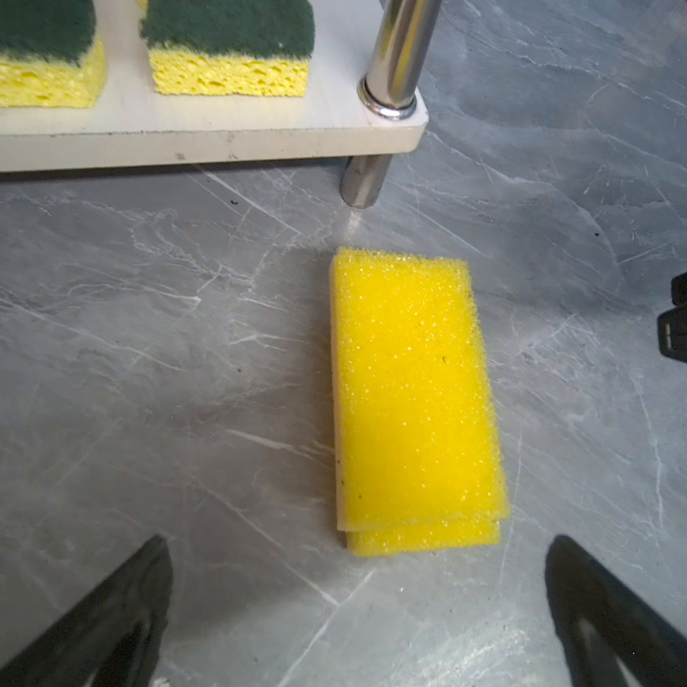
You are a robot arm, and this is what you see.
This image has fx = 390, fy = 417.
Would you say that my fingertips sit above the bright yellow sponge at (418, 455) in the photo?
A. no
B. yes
A
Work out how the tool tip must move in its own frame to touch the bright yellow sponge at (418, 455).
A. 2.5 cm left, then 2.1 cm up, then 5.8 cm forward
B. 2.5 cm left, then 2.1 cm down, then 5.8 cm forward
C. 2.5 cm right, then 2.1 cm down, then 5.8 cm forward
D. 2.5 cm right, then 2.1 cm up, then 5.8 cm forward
C
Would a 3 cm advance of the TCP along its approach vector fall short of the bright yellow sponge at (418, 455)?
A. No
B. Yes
B
